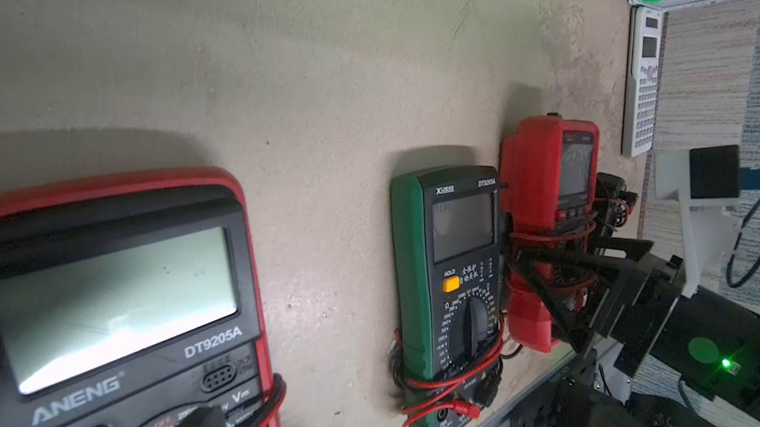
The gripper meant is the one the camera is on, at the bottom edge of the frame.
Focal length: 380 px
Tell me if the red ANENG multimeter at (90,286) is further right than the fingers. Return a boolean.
false
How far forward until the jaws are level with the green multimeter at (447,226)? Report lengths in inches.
roughly 5.6 in
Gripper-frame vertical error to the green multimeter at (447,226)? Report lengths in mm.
27 mm down
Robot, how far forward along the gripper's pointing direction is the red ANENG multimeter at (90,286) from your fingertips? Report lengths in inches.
roughly 1.2 in
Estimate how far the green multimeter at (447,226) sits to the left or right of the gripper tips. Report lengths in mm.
24 mm right
